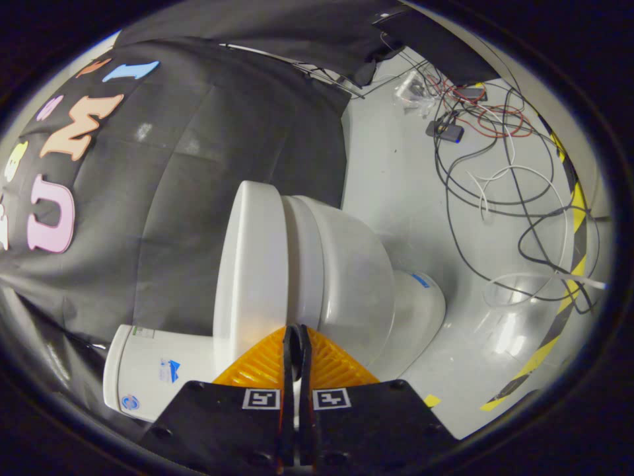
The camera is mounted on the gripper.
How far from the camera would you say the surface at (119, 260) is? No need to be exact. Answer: Approximately 467mm.
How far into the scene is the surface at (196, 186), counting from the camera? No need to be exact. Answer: Approximately 572mm.
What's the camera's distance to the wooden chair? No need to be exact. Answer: This image doesn't seem to have a wooden chair in it.
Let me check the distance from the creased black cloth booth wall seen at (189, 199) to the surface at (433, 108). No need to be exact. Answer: Approximately 842mm.
